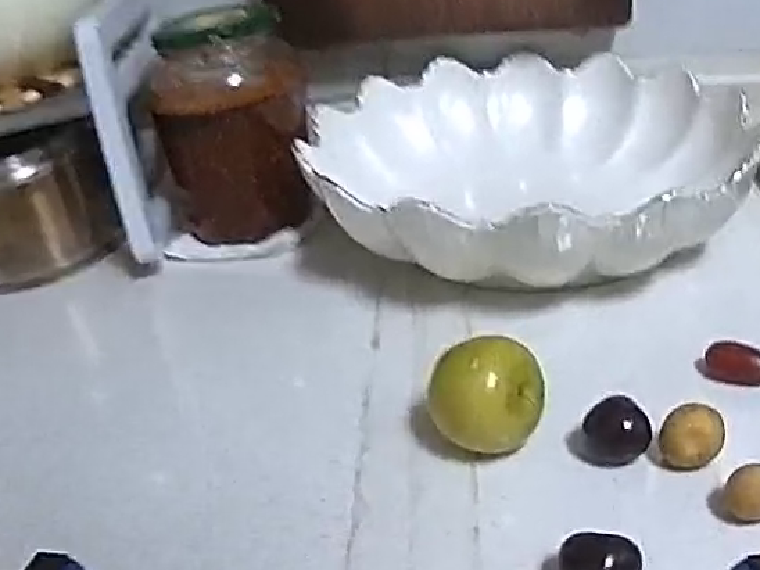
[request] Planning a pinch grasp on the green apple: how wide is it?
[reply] roughly 1.8 in
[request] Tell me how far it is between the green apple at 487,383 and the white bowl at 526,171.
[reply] roughly 11.2 in
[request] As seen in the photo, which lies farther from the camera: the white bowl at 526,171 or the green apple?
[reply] the white bowl
